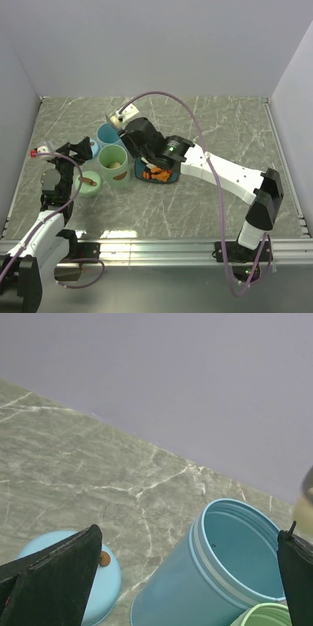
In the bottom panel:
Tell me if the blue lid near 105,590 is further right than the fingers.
no
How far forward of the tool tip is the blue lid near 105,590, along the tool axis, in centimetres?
4.7 cm
